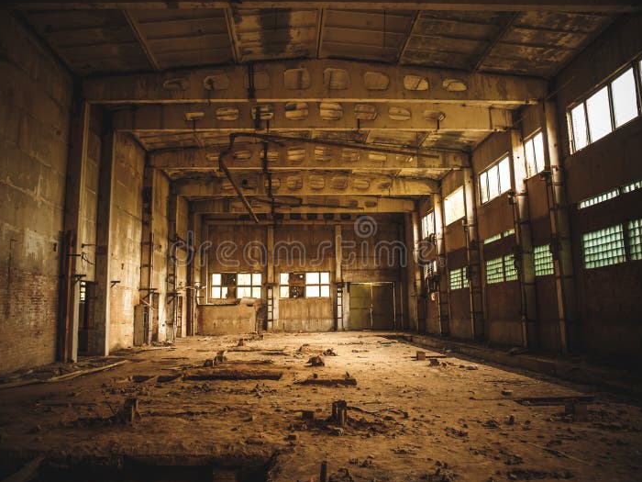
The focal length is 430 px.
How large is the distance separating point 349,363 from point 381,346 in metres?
4.68

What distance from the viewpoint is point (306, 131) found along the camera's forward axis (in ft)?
48.3

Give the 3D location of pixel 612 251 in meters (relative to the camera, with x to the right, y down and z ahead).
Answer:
(6.05, 0.21, 9.18)

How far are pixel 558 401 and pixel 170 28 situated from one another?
33.3ft

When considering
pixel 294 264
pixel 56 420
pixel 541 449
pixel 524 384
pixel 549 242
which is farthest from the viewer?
pixel 294 264

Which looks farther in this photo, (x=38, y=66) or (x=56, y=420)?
(x=38, y=66)

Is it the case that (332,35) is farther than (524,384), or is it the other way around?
(332,35)

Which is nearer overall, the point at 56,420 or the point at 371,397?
the point at 56,420

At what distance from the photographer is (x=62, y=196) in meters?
10.2

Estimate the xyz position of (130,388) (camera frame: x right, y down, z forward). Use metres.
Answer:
(-3.12, 2.42, 7.00)

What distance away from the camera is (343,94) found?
36.1ft

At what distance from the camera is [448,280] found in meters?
18.0

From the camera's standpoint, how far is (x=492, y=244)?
14.2 meters

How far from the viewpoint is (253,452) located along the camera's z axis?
3937mm

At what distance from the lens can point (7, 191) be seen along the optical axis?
26.4 ft

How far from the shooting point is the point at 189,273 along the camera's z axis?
20.9 metres

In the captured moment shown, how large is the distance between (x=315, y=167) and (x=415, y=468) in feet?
42.0

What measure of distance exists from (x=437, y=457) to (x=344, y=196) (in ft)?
59.5

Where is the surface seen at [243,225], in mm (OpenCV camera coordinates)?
(-4312, -868, 23864)

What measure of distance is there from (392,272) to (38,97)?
19.0 metres

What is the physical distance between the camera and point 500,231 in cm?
1366

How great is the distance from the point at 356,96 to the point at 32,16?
7244mm

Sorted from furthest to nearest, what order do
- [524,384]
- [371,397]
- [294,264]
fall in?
[294,264] → [524,384] → [371,397]
